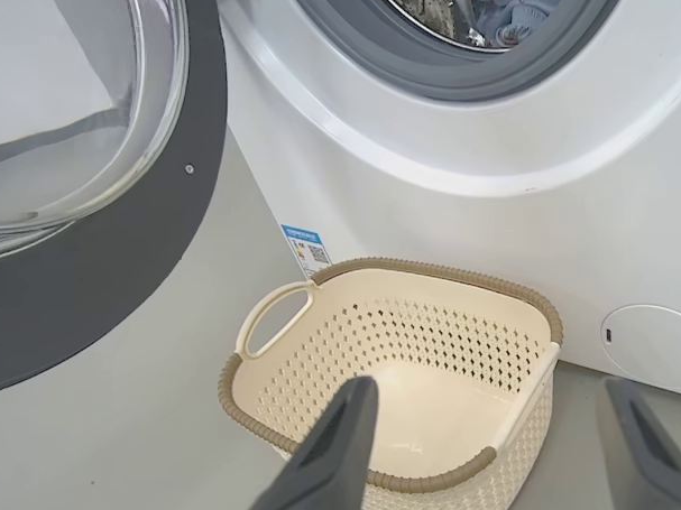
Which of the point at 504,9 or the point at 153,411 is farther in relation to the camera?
the point at 153,411

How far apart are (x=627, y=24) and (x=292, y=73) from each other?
0.312 m

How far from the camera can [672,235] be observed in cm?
36.6

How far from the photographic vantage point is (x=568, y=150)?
1.318 feet

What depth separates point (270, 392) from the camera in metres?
0.552

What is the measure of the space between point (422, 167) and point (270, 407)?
0.880ft

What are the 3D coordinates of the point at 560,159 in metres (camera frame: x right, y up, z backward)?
(0.169, 0.075, -0.411)

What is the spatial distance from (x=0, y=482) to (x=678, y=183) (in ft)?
2.617

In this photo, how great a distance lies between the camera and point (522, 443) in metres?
0.391

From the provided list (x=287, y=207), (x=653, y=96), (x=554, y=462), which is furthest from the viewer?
(x=287, y=207)

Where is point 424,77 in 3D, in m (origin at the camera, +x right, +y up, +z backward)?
(0.069, 0.143, -0.455)

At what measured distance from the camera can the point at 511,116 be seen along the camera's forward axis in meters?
0.421

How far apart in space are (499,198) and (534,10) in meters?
0.162

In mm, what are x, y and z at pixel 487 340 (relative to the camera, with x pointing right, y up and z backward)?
(145, -85, -532)

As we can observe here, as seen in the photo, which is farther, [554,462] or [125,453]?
[125,453]

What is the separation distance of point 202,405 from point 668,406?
0.529m

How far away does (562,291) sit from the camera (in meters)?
0.472

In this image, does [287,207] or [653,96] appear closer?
[653,96]

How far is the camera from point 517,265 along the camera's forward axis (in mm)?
486

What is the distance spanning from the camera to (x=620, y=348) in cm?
46.7

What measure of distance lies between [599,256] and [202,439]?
1.580ft

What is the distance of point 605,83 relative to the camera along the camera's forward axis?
355 millimetres

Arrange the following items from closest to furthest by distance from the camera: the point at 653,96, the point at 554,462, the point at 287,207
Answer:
the point at 653,96
the point at 554,462
the point at 287,207
